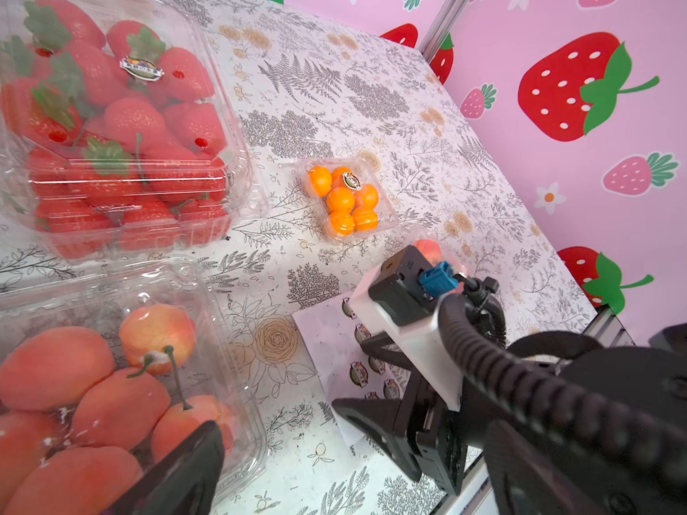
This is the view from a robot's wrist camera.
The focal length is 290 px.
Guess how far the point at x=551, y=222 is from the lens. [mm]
609 mm
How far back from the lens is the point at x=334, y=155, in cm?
40.1 cm
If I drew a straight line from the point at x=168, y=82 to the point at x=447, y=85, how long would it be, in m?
0.729 m
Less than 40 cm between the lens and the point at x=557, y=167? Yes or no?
No
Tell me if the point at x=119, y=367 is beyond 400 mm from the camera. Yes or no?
No
